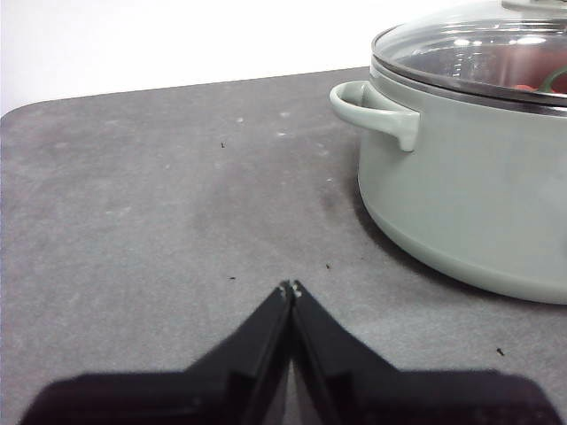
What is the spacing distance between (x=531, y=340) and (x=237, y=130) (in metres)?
0.416

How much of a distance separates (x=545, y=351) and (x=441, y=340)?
58 millimetres

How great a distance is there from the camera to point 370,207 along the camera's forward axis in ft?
1.068

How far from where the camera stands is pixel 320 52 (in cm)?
75.3

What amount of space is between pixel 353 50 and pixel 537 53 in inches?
17.82

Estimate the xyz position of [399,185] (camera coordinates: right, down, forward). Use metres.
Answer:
(0.076, -0.019, 0.279)

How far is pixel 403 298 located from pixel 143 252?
210mm

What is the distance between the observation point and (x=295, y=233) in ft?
1.146

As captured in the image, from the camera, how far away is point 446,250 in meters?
0.266

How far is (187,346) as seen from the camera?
25.6 centimetres

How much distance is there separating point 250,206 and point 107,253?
0.131m

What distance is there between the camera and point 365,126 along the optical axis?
25.1 centimetres

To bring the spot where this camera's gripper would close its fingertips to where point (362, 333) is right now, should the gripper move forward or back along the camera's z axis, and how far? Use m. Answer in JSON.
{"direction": "forward", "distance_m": 0.125}

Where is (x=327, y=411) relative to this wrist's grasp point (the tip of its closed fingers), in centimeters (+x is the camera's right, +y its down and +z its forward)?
(0.7, 0.9, -5.9)

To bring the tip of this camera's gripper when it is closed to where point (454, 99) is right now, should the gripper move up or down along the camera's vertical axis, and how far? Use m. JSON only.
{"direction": "up", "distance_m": 0.089}

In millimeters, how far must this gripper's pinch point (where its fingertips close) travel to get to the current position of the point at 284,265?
184

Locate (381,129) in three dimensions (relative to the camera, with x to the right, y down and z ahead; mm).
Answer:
(57, -52, 249)

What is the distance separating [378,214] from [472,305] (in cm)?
9.1

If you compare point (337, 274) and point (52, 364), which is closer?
point (52, 364)

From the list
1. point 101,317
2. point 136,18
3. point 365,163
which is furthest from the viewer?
point 136,18

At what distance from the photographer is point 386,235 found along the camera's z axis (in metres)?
0.318

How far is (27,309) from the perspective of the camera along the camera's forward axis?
28.8cm

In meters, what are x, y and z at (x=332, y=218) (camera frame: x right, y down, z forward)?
(0.039, 0.005, 0.364)

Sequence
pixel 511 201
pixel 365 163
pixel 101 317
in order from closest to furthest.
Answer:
pixel 511 201, pixel 101 317, pixel 365 163

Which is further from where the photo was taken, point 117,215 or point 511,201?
point 117,215

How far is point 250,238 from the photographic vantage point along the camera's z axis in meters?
0.345

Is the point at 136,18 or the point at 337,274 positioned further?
the point at 136,18
